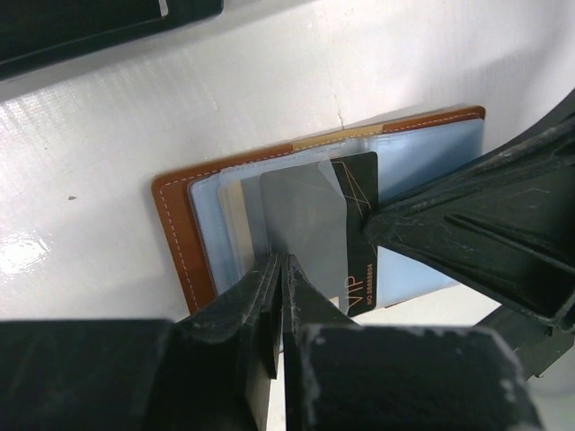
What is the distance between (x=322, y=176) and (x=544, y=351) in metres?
0.336

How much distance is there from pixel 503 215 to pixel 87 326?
148mm

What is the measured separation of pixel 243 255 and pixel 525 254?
113 mm

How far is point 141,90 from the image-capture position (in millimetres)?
116

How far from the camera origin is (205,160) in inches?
5.27

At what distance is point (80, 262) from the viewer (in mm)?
127

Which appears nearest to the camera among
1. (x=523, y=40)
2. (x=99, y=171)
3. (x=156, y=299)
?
(x=99, y=171)

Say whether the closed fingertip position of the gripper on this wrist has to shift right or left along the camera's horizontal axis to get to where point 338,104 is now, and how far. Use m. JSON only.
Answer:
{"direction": "right", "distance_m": 0.025}

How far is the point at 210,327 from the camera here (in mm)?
70

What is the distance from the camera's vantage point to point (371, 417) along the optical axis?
0.028 m

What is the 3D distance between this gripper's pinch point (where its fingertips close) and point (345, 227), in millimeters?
36

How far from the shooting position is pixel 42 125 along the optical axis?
4.24 inches

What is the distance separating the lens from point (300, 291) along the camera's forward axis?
97mm

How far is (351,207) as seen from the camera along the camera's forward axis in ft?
0.532

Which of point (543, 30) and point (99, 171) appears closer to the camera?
point (99, 171)

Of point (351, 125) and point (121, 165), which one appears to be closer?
point (121, 165)

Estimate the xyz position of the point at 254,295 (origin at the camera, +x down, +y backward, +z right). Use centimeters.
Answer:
(2.0, -9.3, -1.0)

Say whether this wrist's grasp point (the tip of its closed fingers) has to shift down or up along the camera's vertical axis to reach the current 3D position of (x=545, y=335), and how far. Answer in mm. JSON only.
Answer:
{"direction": "down", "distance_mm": 94}

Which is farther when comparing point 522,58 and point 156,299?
point 522,58

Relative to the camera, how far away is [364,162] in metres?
0.156

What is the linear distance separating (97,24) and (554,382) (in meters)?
0.504

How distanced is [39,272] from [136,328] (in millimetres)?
117

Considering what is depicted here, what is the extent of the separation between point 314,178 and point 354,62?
0.051 meters

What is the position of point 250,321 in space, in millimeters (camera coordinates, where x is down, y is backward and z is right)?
(22, -75, -9)

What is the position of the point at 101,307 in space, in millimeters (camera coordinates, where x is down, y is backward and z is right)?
(35, -137, -74)

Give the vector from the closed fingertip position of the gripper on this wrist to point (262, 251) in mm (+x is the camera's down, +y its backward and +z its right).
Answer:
(-2, -3, -8)

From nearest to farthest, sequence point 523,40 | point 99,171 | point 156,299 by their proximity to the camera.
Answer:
point 99,171, point 156,299, point 523,40
